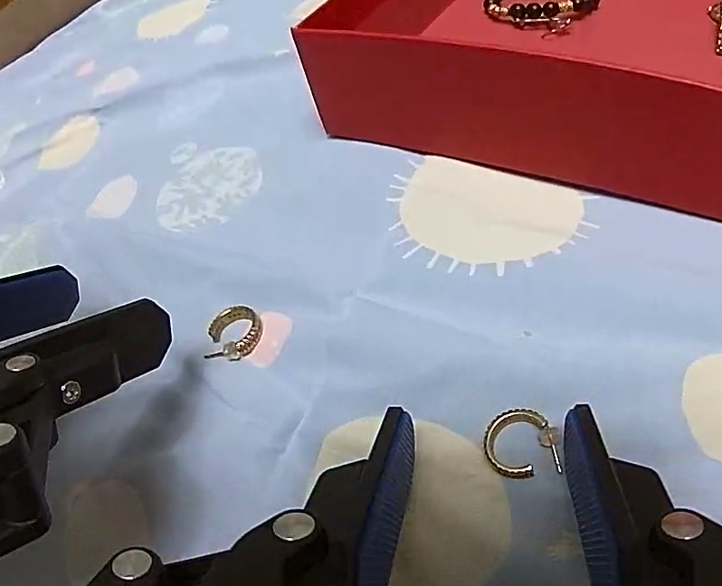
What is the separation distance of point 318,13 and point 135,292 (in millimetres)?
123

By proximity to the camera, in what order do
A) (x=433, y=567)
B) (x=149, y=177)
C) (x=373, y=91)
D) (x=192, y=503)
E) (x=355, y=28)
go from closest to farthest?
(x=433, y=567) < (x=192, y=503) < (x=373, y=91) < (x=355, y=28) < (x=149, y=177)

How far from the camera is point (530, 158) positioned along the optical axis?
0.569 feet

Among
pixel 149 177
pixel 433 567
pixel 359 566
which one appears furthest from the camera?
pixel 149 177

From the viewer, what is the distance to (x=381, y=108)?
0.191m

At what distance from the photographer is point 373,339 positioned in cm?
16.1

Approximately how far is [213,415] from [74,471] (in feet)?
0.188

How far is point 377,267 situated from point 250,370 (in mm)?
51

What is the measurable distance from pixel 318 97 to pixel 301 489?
0.460 feet

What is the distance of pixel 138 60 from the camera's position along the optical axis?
13.20 inches

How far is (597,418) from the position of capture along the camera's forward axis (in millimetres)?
128

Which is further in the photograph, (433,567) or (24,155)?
(24,155)

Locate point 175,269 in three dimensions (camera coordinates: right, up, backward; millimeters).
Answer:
(-70, 8, -201)

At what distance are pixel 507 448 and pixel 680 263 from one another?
7.7cm

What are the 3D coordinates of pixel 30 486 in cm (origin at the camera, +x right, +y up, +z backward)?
(-5.8, -3.2, -7.9)

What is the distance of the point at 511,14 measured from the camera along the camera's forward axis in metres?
0.239

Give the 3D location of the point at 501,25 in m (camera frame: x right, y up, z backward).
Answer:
(0.064, 0.132, -0.245)

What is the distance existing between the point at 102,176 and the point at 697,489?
0.279 m

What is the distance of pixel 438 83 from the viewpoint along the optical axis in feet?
0.554

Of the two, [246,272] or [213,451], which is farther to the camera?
[246,272]

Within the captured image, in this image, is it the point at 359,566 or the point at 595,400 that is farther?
the point at 595,400

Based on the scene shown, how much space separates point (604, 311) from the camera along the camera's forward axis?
14.4cm

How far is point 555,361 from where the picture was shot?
0.460ft
